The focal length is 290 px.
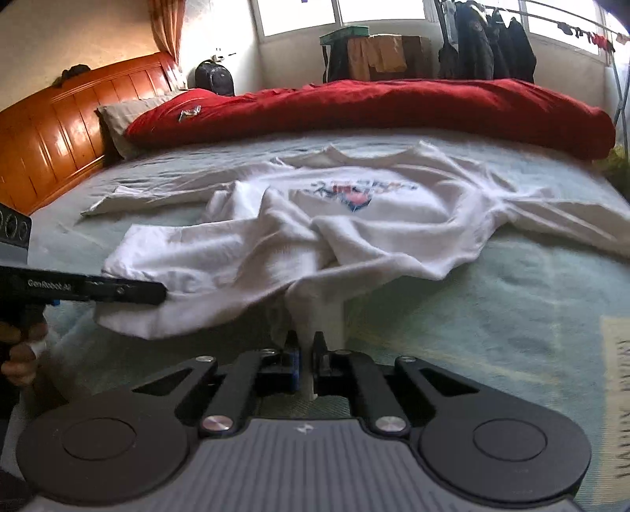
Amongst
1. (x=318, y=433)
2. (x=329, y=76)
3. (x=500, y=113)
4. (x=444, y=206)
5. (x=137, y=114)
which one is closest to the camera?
(x=318, y=433)

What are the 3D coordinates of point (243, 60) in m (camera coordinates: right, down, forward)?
(-0.537, -1.835, 2.047)

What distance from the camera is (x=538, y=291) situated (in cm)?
18.8

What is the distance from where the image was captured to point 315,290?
12.1cm

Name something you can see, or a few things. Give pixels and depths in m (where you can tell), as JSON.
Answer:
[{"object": "pale green bed", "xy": [492, 315], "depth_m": 0.182}, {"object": "red duvet", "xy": [374, 106], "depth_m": 0.634}, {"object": "wooden headboard", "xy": [59, 130]}]

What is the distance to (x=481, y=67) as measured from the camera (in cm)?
93.3

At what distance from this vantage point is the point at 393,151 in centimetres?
48.9

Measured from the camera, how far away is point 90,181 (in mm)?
914

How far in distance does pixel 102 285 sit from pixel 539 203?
0.430 meters

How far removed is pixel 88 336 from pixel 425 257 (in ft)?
1.041

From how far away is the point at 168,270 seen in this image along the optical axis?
7.58 inches

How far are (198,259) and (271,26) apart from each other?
2.912m

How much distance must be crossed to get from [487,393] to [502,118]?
73.2cm

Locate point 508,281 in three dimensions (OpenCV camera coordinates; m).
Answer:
(0.171, 0.009, 0.203)

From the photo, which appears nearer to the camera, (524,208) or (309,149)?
(524,208)

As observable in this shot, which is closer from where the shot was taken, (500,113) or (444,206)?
(444,206)

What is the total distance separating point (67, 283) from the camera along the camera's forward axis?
0.464 feet

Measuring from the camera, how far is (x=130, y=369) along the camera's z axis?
0.196 metres
